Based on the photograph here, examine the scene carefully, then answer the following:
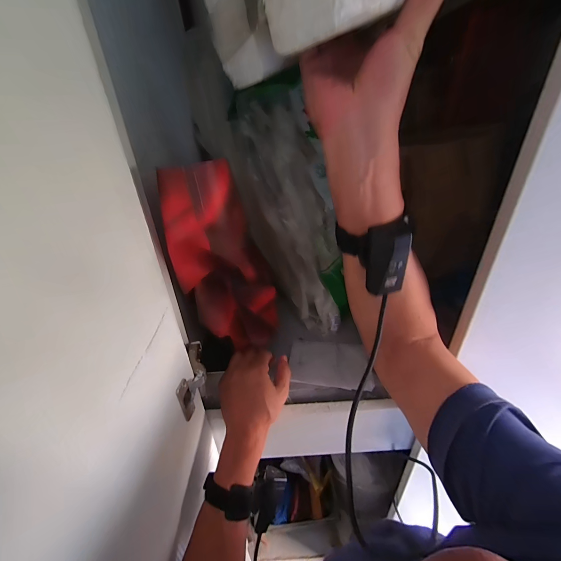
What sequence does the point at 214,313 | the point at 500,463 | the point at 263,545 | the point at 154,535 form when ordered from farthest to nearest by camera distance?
the point at 263,545, the point at 214,313, the point at 154,535, the point at 500,463

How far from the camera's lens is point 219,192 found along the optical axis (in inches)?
10.96

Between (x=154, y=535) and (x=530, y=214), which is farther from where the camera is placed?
(x=530, y=214)

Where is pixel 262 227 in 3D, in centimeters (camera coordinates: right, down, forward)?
(-3.8, -11.1, 56.5)

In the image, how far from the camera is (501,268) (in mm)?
927

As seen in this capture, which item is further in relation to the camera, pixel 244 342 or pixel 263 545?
pixel 263 545

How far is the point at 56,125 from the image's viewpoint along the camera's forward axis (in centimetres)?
42.0

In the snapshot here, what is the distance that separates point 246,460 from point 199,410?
93 mm

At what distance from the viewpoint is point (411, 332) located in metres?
0.30

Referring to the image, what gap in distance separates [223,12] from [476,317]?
1.11 metres

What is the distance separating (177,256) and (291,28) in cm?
24.6

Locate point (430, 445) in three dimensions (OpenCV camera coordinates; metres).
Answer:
(0.137, 0.151, 0.246)

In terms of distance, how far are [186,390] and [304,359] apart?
240mm

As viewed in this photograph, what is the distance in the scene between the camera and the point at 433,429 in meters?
0.25

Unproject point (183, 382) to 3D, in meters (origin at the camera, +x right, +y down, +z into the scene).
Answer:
(-0.118, 0.125, 0.328)

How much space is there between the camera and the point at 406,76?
0.21 meters

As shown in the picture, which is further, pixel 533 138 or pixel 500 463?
pixel 533 138

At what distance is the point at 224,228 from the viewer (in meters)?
0.30

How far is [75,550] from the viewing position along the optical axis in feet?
0.63

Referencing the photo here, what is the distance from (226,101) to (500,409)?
2.076 feet

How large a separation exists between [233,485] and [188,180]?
14.66 inches

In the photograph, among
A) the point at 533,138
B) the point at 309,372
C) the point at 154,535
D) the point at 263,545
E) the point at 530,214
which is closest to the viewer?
the point at 533,138

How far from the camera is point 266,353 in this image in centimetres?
43.7
